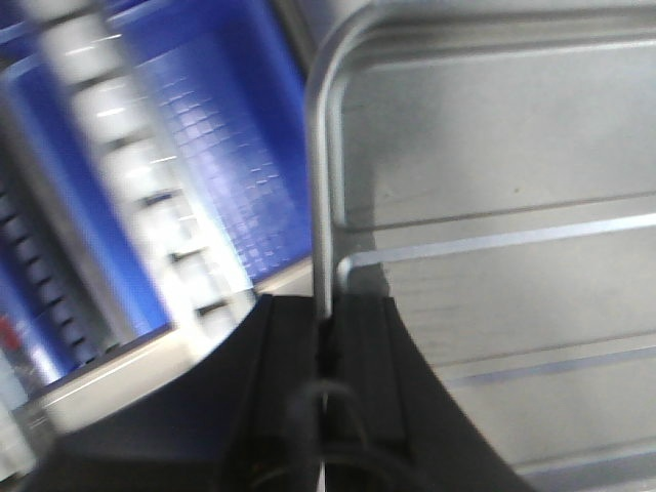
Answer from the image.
**Estimate the distance from the camera to the point at (475,320). I need it in centimetres.**
14.7 cm.

**Looking at this photo, is the tray floor @ (491,183) farther from the camera than the point at (144,233)? (yes/no)**
No.

**does the point at (558,216) sit further than 32 cm away from the lens
(yes/no)**
No.

